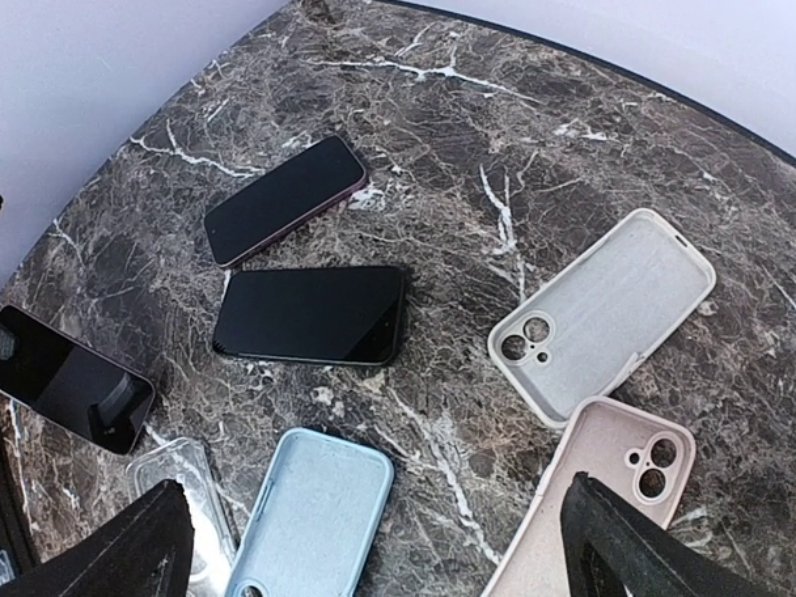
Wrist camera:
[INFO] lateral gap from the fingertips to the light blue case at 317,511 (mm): left 36
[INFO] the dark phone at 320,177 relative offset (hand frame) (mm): left 49 / up 10 / forward 307
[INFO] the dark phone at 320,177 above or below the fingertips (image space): above
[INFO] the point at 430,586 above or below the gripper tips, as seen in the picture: below
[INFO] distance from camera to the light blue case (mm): 246
